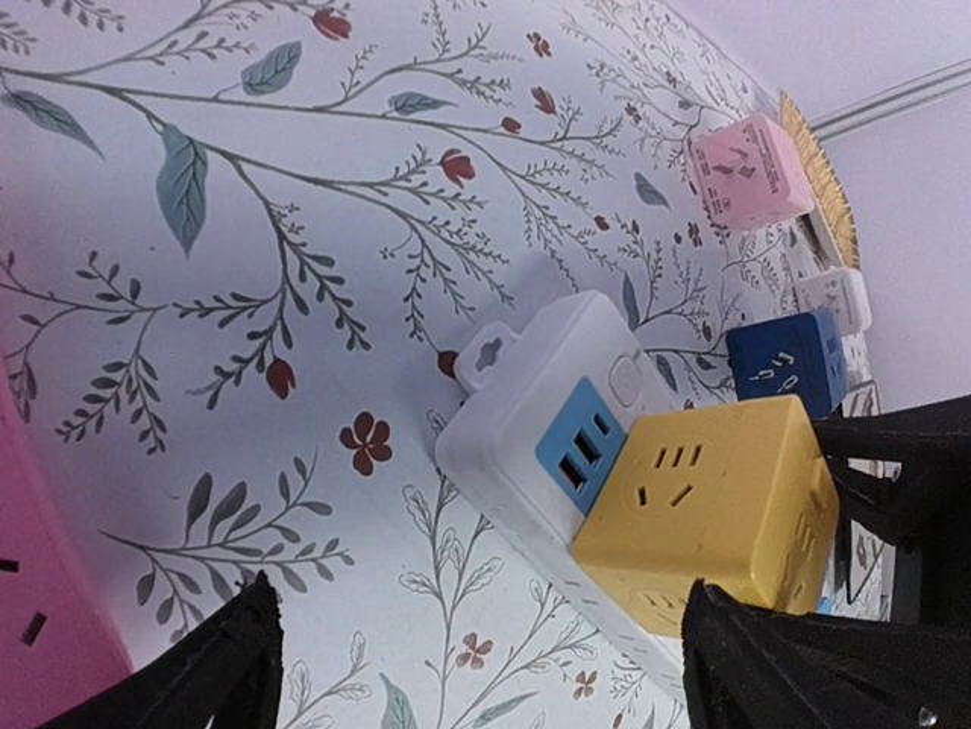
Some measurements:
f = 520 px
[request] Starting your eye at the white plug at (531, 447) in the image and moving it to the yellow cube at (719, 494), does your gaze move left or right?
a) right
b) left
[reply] a)
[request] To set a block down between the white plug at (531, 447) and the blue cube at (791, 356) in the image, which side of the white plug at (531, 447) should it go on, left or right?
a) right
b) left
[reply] a)
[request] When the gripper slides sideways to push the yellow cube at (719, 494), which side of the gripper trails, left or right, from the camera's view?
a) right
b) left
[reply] b)
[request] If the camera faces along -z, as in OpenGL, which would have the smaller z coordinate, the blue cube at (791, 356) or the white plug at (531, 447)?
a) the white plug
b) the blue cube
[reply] b)
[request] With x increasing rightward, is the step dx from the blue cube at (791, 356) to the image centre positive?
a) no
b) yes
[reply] a)
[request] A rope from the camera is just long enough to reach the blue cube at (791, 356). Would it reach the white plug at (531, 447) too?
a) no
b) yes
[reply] b)
